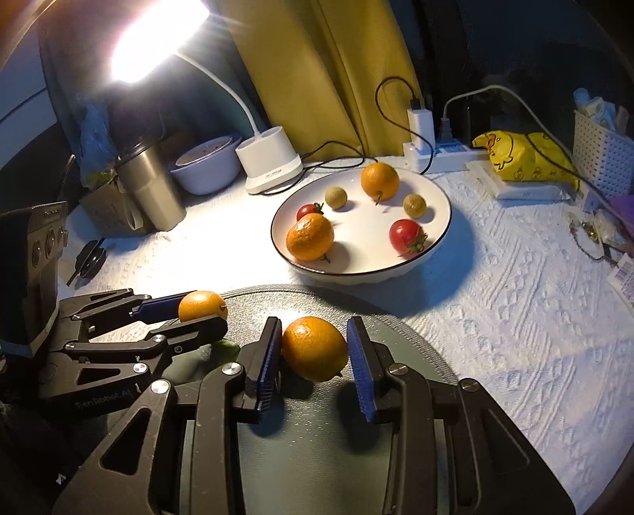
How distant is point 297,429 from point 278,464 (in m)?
0.027

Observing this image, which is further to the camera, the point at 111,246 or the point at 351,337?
the point at 111,246

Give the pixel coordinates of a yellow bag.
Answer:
(523, 156)

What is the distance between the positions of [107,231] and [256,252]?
0.473 m

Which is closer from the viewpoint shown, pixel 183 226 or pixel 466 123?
pixel 466 123

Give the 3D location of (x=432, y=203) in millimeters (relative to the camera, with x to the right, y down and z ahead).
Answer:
(122, -57, 226)

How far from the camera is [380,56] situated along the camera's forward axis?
9.52 inches

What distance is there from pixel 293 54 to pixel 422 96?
0.655 ft

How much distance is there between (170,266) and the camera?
29.4cm

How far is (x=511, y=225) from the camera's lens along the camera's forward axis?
7.53 inches

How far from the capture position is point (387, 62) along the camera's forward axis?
9.68 inches

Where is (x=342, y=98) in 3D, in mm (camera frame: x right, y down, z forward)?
(46, -254, 323)

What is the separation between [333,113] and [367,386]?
0.386m

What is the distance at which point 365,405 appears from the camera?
0.231ft

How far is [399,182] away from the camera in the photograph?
10.39 inches

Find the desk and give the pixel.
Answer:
(535, 317)

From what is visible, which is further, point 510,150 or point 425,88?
point 425,88

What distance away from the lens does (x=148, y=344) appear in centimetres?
10.3

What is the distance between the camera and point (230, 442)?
47 mm
